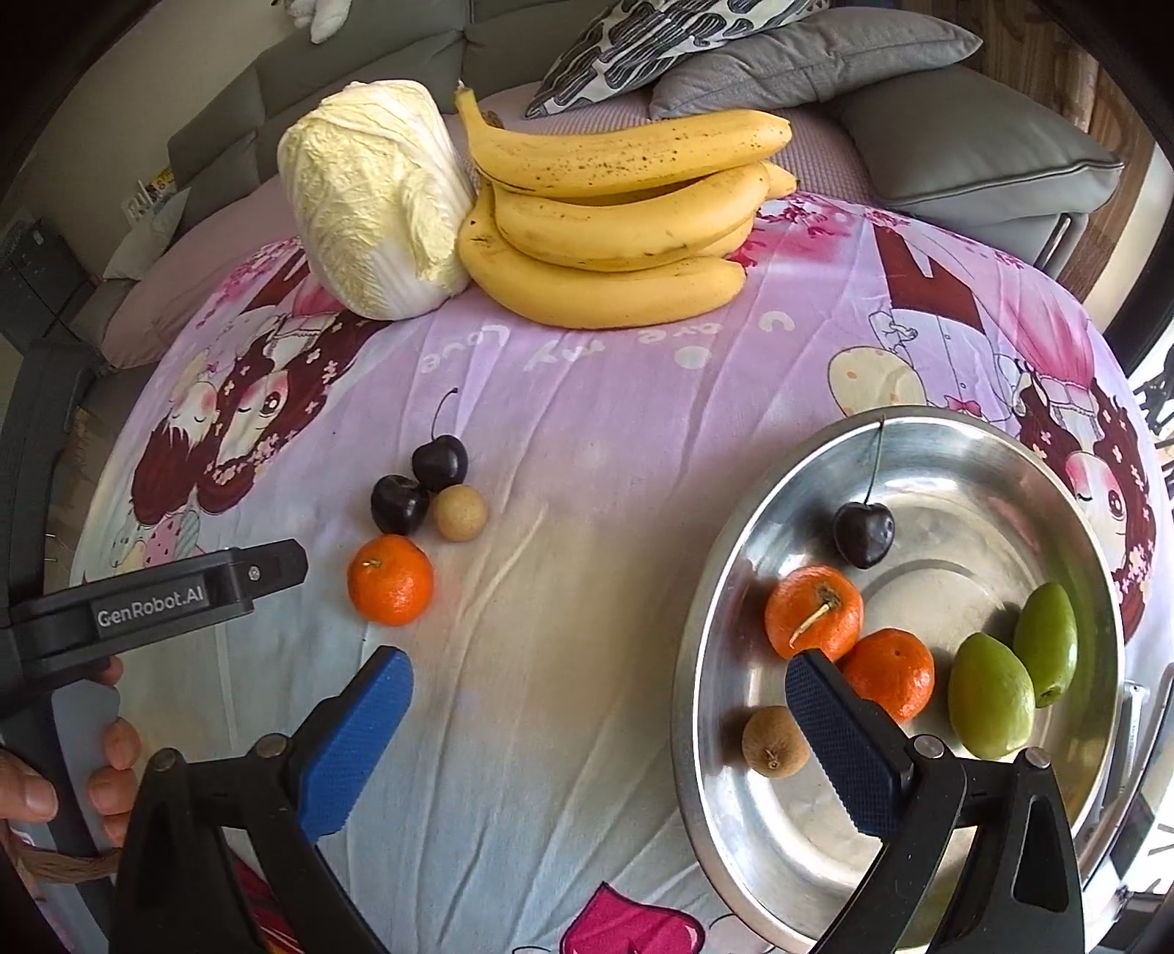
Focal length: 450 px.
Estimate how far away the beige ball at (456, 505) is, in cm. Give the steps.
Actual size ≈ 2.6 cm
Edges: (448, 487), (471, 539)
Size in the image = √((471 - 448)² + (539 - 487)²) = 57 px
Depth = focal length · actual size / size in the image = 450 · 2.6 / 57 = 20.5 cm
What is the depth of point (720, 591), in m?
0.146
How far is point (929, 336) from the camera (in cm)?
20.8
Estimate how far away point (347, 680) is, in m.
0.183
